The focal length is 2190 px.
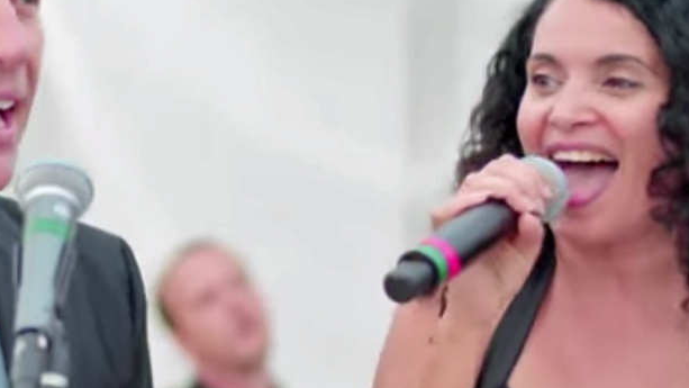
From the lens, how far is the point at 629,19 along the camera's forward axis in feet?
10.5

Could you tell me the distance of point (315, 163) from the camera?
5.26 metres

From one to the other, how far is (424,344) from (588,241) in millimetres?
302

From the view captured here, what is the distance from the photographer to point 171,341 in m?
6.23

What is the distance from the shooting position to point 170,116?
211 inches

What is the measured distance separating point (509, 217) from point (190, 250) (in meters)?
3.22

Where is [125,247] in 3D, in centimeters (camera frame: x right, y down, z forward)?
(-29, 7, 284)

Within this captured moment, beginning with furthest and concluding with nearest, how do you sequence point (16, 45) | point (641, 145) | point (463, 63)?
1. point (463, 63)
2. point (641, 145)
3. point (16, 45)

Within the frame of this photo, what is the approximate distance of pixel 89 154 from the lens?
5.31 m

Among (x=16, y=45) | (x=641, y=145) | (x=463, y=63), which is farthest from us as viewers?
(x=463, y=63)

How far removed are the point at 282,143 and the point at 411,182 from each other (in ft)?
1.16

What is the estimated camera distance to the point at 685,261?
3240 mm

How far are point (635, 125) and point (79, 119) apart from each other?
241 cm

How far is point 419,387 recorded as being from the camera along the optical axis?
3.07 meters

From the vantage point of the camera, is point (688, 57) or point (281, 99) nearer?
point (688, 57)

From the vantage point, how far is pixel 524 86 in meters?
3.42

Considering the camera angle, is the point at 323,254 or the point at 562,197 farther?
the point at 323,254

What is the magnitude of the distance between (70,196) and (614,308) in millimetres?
1240

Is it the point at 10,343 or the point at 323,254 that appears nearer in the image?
the point at 10,343

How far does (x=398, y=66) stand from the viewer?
16.8ft

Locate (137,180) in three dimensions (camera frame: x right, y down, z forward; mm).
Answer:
(-508, -33, 5369)

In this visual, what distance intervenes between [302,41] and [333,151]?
0.28 metres

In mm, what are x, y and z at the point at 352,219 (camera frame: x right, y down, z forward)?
(19, 62, 5229)
